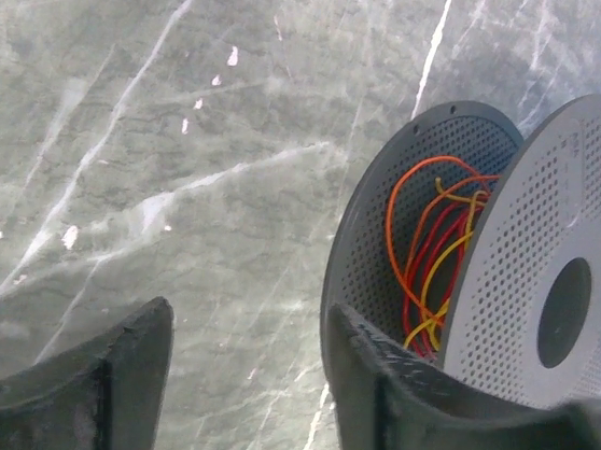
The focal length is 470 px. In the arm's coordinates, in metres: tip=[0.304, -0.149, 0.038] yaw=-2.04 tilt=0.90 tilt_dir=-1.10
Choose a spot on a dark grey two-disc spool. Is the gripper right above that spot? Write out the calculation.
Dark grey two-disc spool: at (464, 130)
Where the gripper would land: (200, 284)
Gap right in the picture ~ 0.155 m
Gap up in the picture ~ 0.062 m
Picture right, in the arm's axes = (cos(yaw), sin(yaw)) = (cos(-2.04), sin(-2.04)) = (-0.452, -0.892)
Picture up, in the arm's axes = (-sin(yaw), cos(yaw)) = (0.892, -0.452)
Move = gap right * picture right + gap up * picture up = 0.155 * (-0.452, -0.892) + 0.062 * (0.892, -0.452) = (-0.015, -0.166) m
Goal = tip + move = (0.304, -0.149) + (-0.015, -0.166) = (0.289, -0.315) m
Length of the move = sqrt((-0.015)**2 + (-0.166)**2) = 0.167 m
Lined up (within 0.02 m)? 0.167 >= 0.02, so no
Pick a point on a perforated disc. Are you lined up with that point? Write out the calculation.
Perforated disc: at (543, 303)
Where the gripper would land: (200, 284)
Gap right in the picture ~ 0.129 m
Gap up in the picture ~ -0.013 m
Picture right, in the arm's axes = (cos(yaw), sin(yaw)) = (cos(-2.04), sin(-2.04)) = (-0.452, -0.892)
Picture up, in the arm's axes = (-sin(yaw), cos(yaw)) = (0.892, -0.452)
Move = gap right * picture right + gap up * picture up = 0.129 * (-0.452, -0.892) + (-0.013) * (0.892, -0.452) = (-0.070, -0.109) m
Goal = tip + move = (0.304, -0.149) + (-0.070, -0.109) = (0.234, -0.258) m
Length of the move = sqrt((-0.070)**2 + (-0.109)**2) = 0.130 m
Lined up (within 0.02 m)? 0.130 >= 0.02, so no
